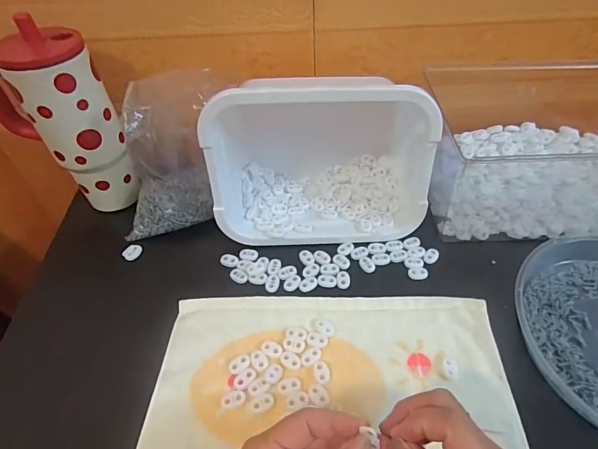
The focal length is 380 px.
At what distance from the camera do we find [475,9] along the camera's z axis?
461 millimetres

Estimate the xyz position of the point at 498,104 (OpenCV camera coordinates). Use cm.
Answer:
(34.4, -20.6, 63.9)

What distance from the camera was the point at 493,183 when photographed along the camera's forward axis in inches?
19.71

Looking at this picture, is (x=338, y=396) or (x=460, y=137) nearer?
(x=338, y=396)

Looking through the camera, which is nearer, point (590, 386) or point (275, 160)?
point (590, 386)

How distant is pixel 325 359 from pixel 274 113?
12.99 inches

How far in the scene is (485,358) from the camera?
37.0 centimetres

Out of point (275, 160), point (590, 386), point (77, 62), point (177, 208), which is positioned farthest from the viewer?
point (275, 160)

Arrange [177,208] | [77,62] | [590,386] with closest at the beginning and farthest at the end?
[590,386] → [77,62] → [177,208]

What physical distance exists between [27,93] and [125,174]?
0.139m

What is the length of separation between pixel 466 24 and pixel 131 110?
16.17 inches

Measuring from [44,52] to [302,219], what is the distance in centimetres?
33.2

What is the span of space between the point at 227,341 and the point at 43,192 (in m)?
0.503

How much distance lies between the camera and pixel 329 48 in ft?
1.651

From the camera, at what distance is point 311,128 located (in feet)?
1.802

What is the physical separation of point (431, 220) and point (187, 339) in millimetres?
326

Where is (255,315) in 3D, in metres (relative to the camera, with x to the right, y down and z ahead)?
(-0.046, 0.100, 0.423)

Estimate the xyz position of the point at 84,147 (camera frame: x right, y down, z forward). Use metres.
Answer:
(-0.250, -0.090, 0.466)

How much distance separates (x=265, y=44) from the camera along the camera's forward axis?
0.497 m

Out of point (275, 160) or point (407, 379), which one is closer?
point (407, 379)

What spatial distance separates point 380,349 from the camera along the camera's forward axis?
387 mm

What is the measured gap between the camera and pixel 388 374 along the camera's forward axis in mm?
369

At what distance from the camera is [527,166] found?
0.508 meters
